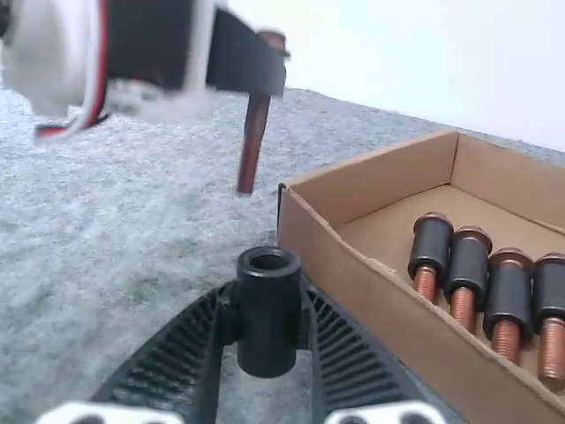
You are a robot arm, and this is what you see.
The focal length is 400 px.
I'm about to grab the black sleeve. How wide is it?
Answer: 1.7 cm.
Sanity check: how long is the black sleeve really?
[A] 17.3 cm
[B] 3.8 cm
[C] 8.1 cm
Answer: B
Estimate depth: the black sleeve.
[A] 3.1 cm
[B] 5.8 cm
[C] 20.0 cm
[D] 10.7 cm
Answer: D
